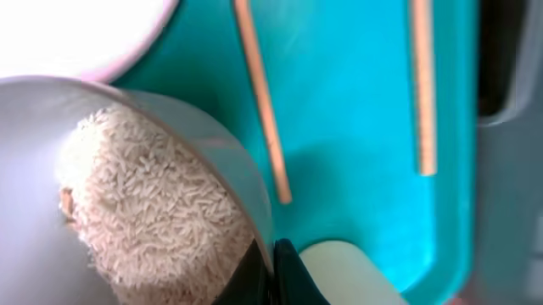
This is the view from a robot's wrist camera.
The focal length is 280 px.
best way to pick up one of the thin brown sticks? Grip it lightly near its middle so it stays balanced.
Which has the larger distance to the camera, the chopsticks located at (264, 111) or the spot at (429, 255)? spot at (429, 255)
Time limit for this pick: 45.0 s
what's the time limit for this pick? 45.0 s
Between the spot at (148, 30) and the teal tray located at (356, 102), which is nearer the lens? spot at (148, 30)
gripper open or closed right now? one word closed
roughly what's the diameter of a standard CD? about 12 cm
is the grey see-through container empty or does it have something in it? has pale, grain-like stuff in it
